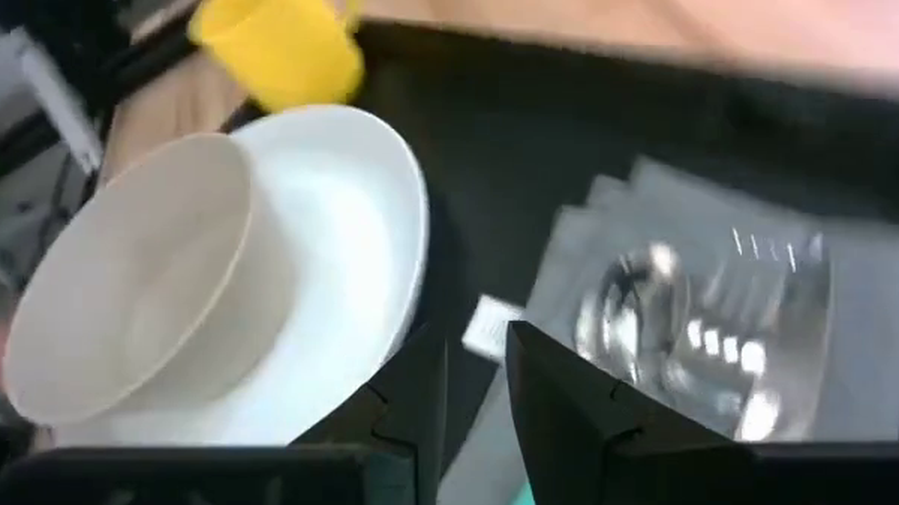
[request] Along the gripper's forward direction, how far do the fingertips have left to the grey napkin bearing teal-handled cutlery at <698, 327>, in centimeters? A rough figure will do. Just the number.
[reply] 9
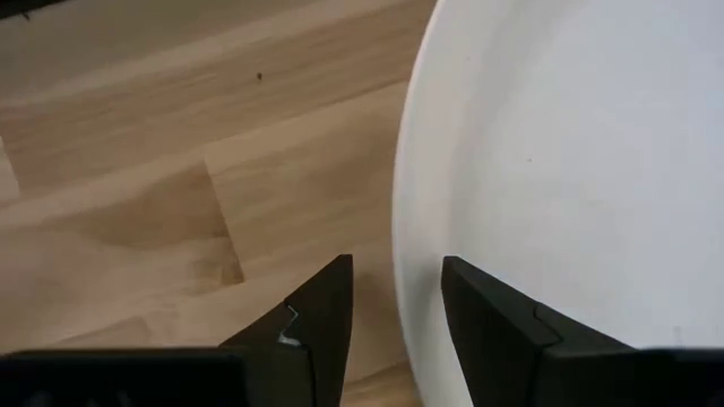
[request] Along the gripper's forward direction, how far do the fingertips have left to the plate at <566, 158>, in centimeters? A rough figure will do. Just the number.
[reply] 2
